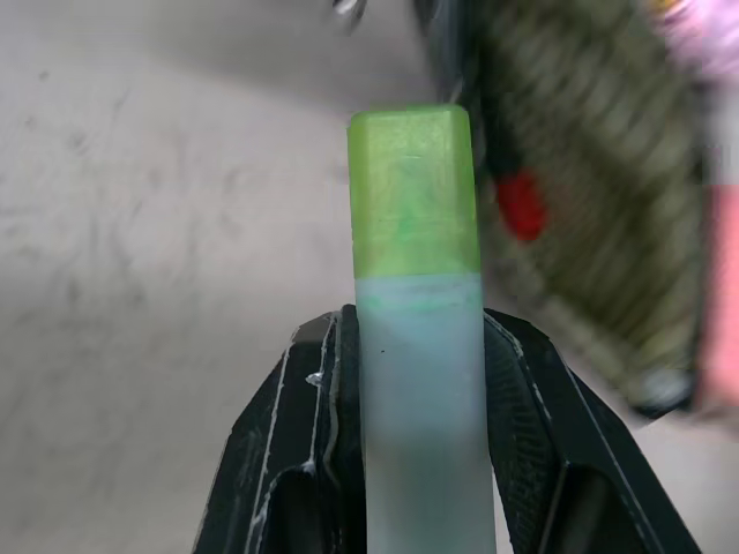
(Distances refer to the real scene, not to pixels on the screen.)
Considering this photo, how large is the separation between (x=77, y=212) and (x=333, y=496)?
136 mm

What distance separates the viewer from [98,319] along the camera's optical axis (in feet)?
0.475

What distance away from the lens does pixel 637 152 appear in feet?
0.418

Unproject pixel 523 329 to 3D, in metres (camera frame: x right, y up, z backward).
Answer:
(0.029, -0.009, -0.083)

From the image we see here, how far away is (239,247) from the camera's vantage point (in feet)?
0.560

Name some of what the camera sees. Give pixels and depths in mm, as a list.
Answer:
- highlighter [416, 300]: 81 mm

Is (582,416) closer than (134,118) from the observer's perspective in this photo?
Yes

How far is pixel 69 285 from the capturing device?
0.143 metres

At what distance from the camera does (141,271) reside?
0.503ft

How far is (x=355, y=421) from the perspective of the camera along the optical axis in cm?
7.2

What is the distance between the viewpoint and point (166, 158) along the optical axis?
166mm

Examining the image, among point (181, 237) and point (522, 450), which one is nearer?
point (522, 450)

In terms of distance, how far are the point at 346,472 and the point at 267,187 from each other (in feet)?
0.454

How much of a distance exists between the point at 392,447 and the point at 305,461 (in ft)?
0.089

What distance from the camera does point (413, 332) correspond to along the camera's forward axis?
0.080m

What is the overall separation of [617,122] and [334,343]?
0.109m

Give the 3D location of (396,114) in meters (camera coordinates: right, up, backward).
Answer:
(0.006, 0.031, -0.086)
